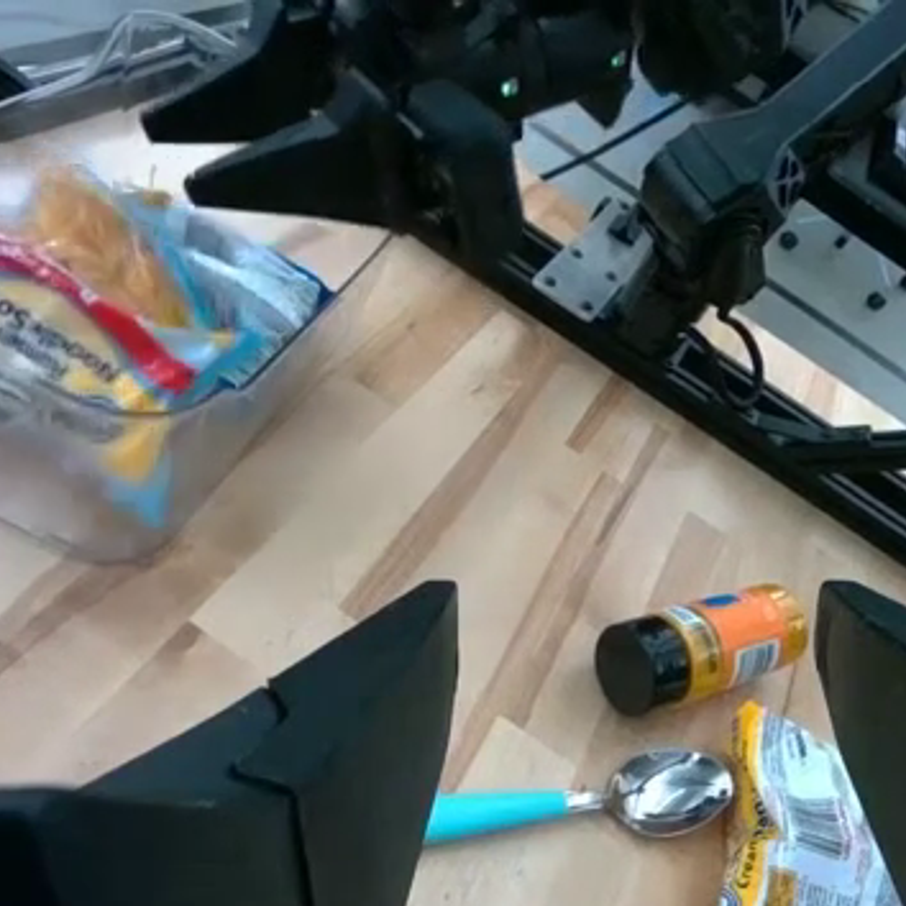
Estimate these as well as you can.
### I'm the arm. In my wrist camera, how far is the spoon at (669, 794) above or below where I'm pointing?
The spoon at (669, 794) is 204 mm down.

### If the gripper were to line up with the spoon at (669, 794), would it shift left or right?
Right.

### How far does the hand need to go straight ahead to be even with the spoon at (669, 794)?
197 mm.

